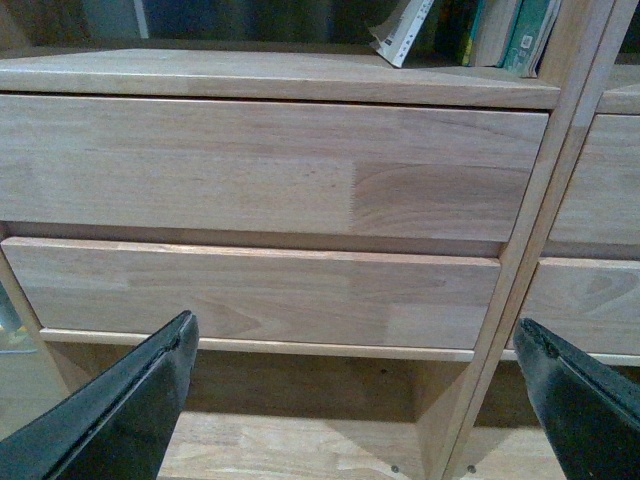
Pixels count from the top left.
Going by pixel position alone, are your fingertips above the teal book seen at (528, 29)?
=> No.
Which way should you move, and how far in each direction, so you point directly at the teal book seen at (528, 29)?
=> Adjust 18.7 centimetres right and 6.0 centimetres up.
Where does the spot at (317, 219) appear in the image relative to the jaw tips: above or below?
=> In the image, the spot at (317, 219) is above the jaw tips.
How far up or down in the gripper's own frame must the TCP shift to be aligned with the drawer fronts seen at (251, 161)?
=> Shift 5.0 centimetres down.
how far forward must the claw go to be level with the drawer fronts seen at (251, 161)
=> Around 28.7 centimetres to go.
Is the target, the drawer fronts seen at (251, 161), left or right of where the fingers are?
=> Left, no doubt.
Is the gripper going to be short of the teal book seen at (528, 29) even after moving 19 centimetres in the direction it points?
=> yes
